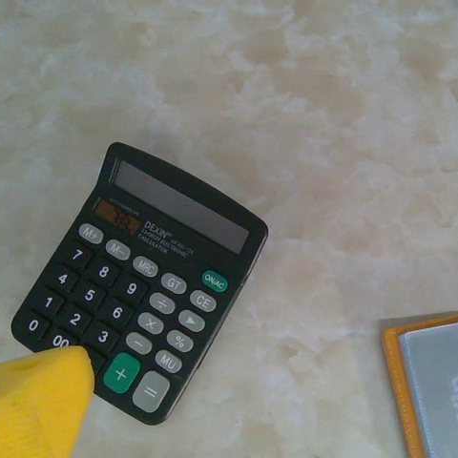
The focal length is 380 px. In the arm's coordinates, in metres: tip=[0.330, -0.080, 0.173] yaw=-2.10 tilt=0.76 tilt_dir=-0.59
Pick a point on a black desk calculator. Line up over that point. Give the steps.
Black desk calculator: at (138, 286)
Where the gripper would land: (264, 356)
Error right in the picture ~ -0.080 m
Error up in the picture ~ 0.041 m
Picture right, in the arm's axes = (cos(yaw), sin(yaw)) = (cos(-2.10), sin(-2.10)) = (-0.505, -0.863)
Picture up, in the arm's axes = (-sin(yaw), cos(yaw)) = (0.863, -0.505)
Move = error right * picture right + error up * picture up = -0.080 * (-0.505, -0.863) + 0.041 * (0.863, -0.505) = (0.076, 0.048) m
Goal = tip + move = (0.330, -0.080) + (0.076, 0.048) = (0.406, -0.032) m
Length of the move = sqrt(0.076**2 + 0.048**2) = 0.090 m
Already lined up (within 0.02 m)? 0.090 >= 0.02, so no
